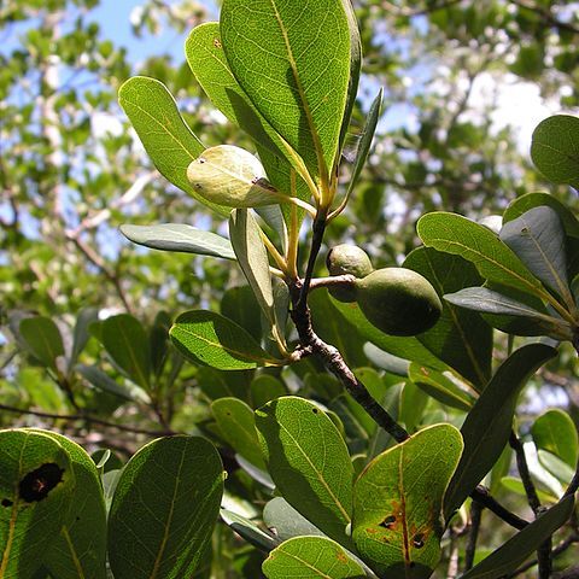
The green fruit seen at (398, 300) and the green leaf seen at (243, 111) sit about 2.8 inches from each other.
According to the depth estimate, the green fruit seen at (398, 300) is 12.6 inches from the camera.
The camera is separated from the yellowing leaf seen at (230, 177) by 12.3 inches.
